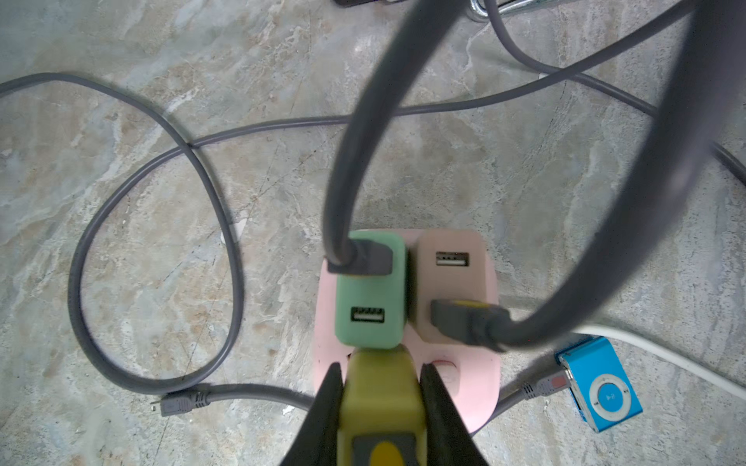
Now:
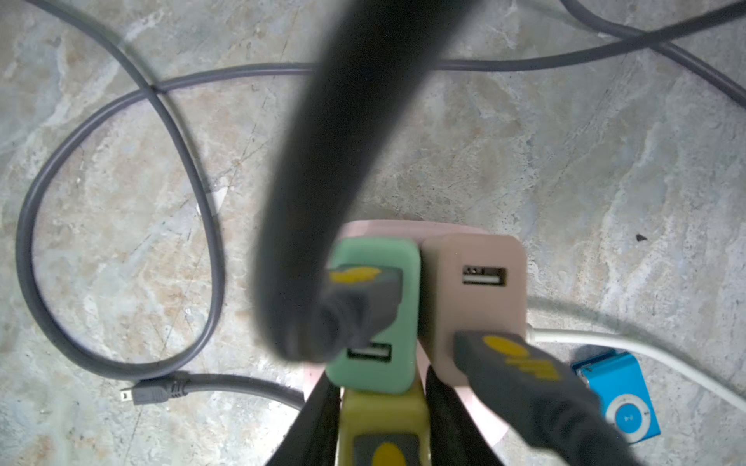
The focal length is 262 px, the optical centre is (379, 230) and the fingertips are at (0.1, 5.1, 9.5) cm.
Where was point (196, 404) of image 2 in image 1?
[217, 414]
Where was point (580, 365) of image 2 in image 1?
[562, 352]
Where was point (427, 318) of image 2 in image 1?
[413, 301]
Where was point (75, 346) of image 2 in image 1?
[111, 366]
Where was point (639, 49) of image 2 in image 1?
[572, 86]
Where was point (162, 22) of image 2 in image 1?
[197, 96]
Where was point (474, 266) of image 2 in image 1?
[445, 252]
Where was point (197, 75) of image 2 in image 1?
[223, 133]
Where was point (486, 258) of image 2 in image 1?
[453, 245]
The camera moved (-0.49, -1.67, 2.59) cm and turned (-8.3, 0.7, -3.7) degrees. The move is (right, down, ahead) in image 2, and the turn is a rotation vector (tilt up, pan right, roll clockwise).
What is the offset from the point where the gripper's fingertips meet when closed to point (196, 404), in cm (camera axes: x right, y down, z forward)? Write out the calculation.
Same point in image 1: (217, 414)
Lens distortion: small
With the camera's turn undone = (217, 414) rotated by (8.3, -0.7, 3.7) degrees = (216, 354)
Parallax in y = 354 - 404 = -50 px
Pixels from centre = 354 - 230 = 124 px
Depth = (focal length * move down - pixels from centre * move ahead) / parallax = (262 * (-1.67) - 124 * 2.59) / (-50) = (-437.54 - 321.16) / (-50) = -758.7 / (-50) = 15.2 cm
Right of the camera ≈ -10.6 cm
Down from the camera ≈ 9.4 cm
From the fingertips = (right, down, depth) - fingertips = (-10.6, 9.4, 15.2) - (0.1, 5.1, 9.5) = (-10.7, 4.3, 5.7) cm
Is that point where the fingertips would close? no
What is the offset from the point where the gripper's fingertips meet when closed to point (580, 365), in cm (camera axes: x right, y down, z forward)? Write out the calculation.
Same point in image 1: (562, 352)
Lens distortion: small
With the camera's turn undone = (562, 352) rotated by (8.3, -0.7, 3.7) degrees = (541, 318)
Parallax in y = 318 - 365 = -47 px
Pixels from centre = 318 - 230 = 88 px
Depth = (focal length * move down - pixels from centre * move ahead) / parallax = (262 * (-1.67) - 88 * 2.59) / (-47) = (-437.54 - 227.92) / (-47) = -665.46 / (-47) = 14.2 cm
Right of the camera ≈ 10.9 cm
Down from the camera ≈ 6.8 cm
From the fingertips = (right, down, depth) - fingertips = (10.9, 6.8, 14.2) - (0.1, 5.1, 9.5) = (10.8, 1.7, 4.7) cm
Is that point where the fingertips would close? no
